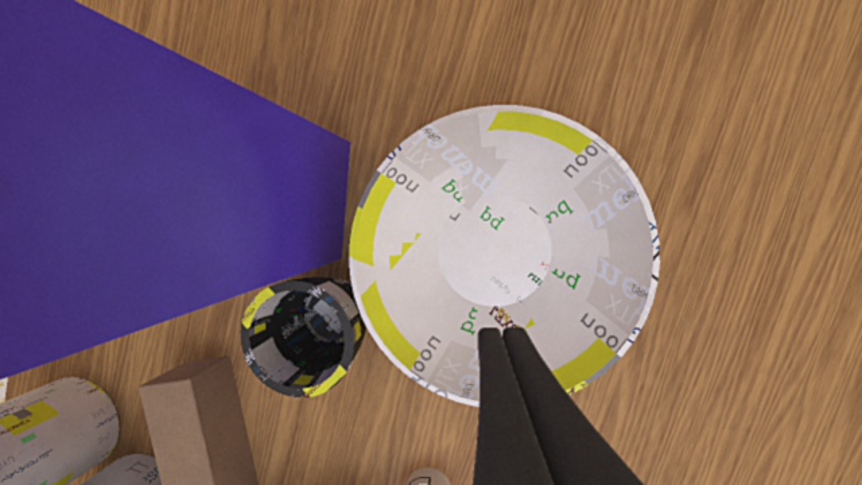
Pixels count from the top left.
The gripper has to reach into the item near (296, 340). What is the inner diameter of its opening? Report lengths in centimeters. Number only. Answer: 5.1
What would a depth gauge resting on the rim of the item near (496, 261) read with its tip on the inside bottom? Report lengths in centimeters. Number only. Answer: 4.8
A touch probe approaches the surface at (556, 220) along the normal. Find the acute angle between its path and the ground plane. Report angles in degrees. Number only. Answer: 43
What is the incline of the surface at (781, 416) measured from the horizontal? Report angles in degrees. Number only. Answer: 0
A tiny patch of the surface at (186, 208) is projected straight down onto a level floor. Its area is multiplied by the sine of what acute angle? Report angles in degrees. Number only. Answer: 0
